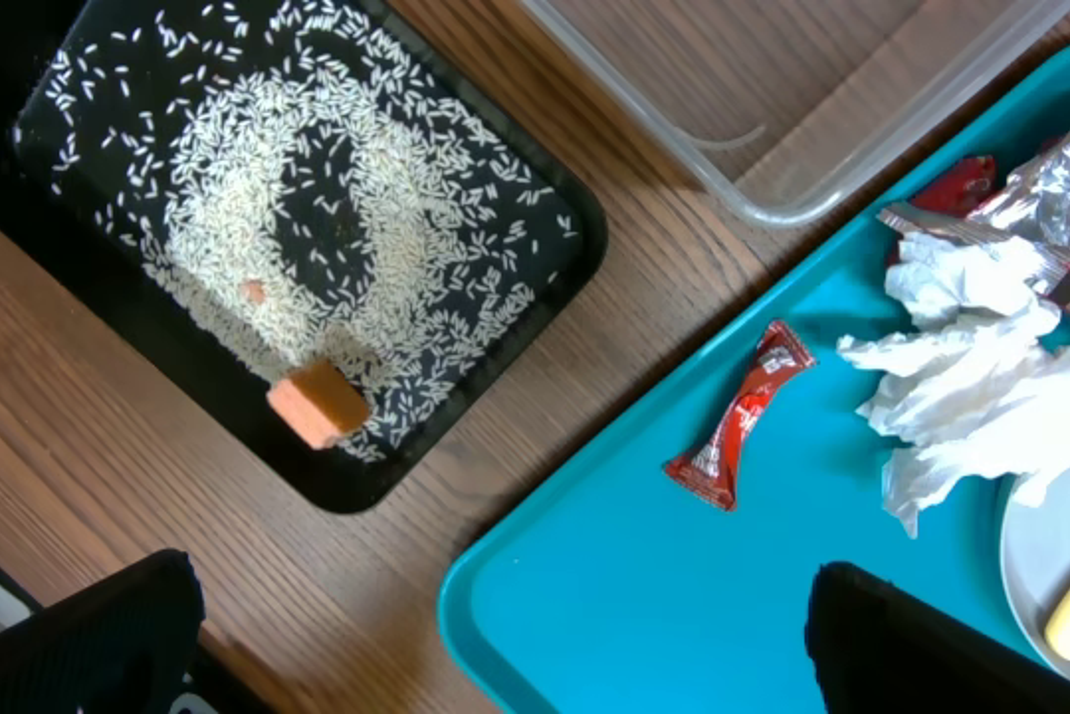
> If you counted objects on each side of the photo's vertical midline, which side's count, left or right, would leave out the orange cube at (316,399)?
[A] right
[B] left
A
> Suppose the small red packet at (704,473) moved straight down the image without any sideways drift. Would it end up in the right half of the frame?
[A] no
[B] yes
B
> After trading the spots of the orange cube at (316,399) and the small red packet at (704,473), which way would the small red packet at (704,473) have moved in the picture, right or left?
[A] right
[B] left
B
